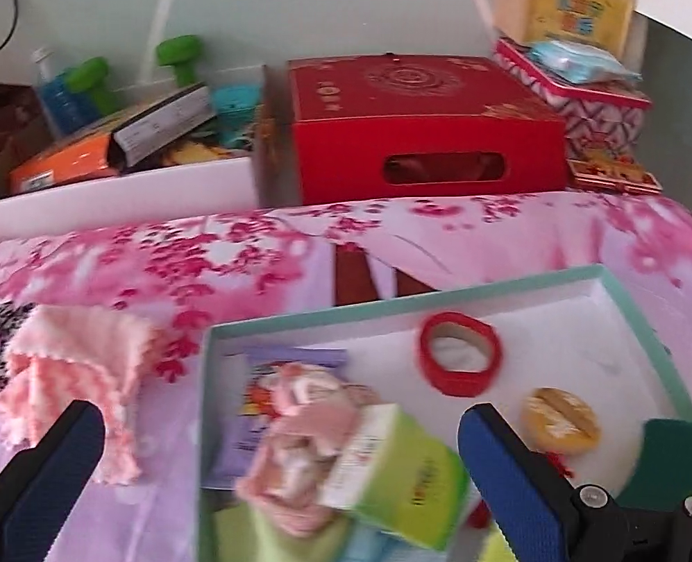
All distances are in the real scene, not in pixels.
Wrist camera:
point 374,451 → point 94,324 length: 9 in.
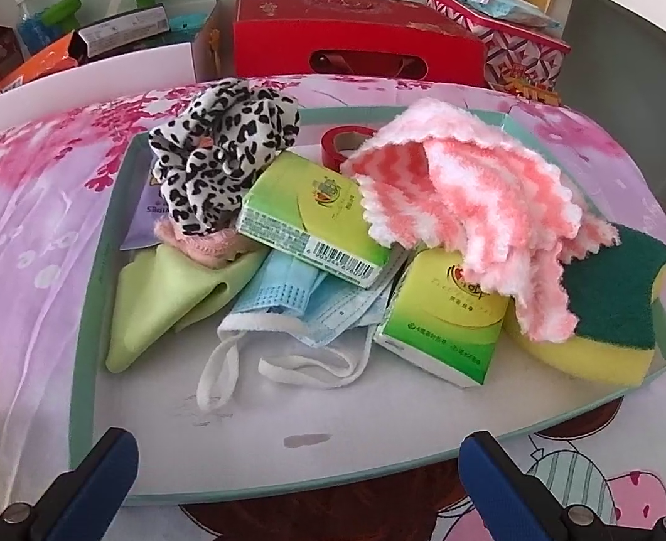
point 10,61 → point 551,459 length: 36 in.
